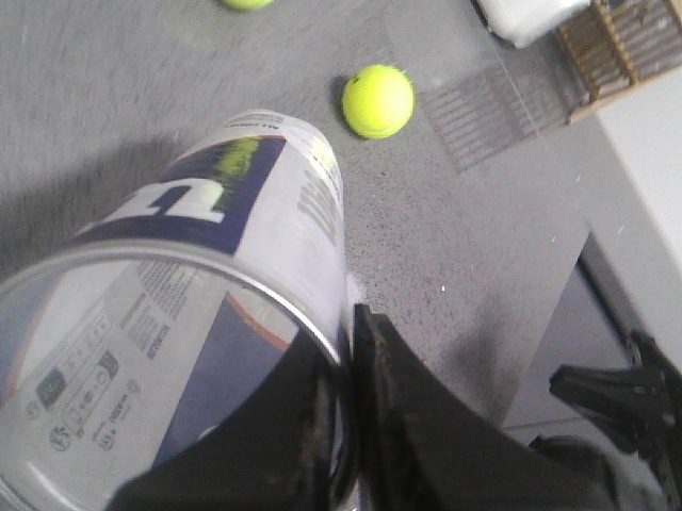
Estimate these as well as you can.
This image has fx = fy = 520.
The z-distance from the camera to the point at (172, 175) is 125 millimetres.
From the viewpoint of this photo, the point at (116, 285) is 149 millimetres away.
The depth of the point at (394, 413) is 73 millimetres.
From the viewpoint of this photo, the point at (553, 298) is 701 millimetres away.
